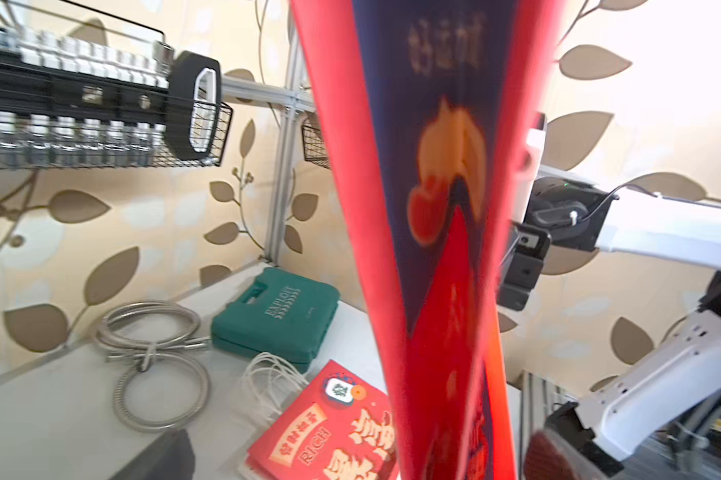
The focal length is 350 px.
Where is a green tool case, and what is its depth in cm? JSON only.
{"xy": [280, 316], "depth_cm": 66.4}
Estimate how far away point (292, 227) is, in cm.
98.0
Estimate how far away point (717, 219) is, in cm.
33.4
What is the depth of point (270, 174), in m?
0.90
